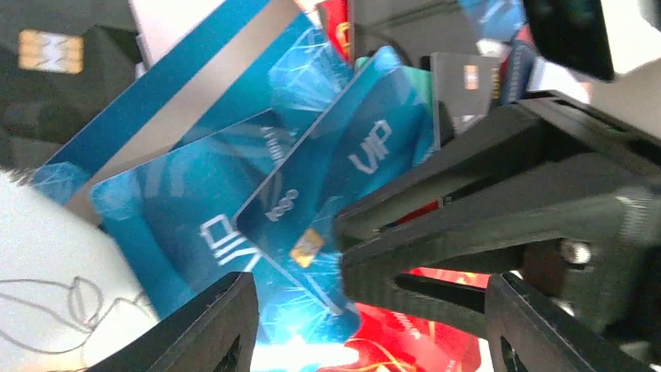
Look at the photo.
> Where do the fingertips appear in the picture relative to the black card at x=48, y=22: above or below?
below
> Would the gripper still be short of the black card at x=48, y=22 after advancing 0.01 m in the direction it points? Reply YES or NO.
YES
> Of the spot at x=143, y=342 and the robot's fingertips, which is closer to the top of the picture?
the robot's fingertips
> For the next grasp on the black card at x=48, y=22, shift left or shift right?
left
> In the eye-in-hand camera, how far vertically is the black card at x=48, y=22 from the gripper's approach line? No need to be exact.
up: 0.06 m
